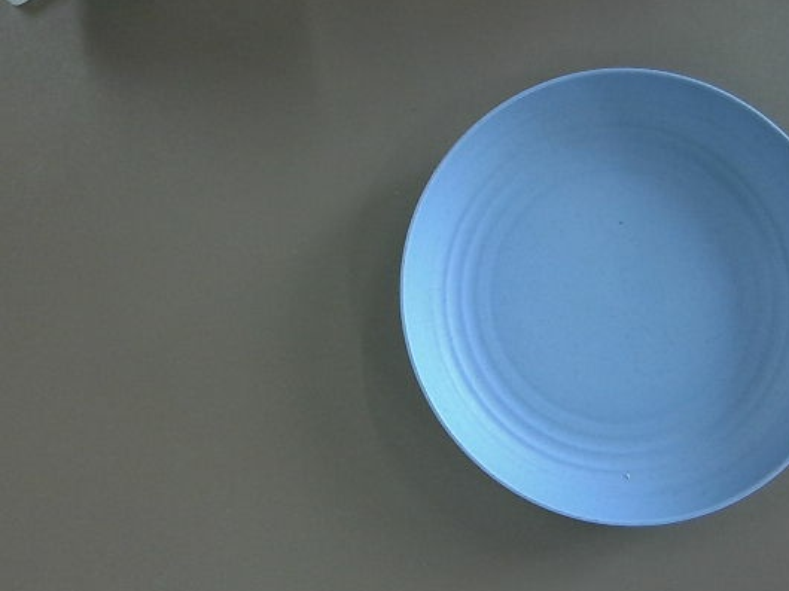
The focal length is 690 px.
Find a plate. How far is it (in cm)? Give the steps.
Location: (630, 280)
Endpoints: (628, 69), (628, 524)
Span in pixels = 524 − 69 = 455 px
Physical span ≈ 22.9 cm
Depth = focal length × physical span / span in pixels = 690 × 22.9 / 455 = 34.7 cm
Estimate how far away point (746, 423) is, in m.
0.353
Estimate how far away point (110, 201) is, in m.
0.371
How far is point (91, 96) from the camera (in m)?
0.378
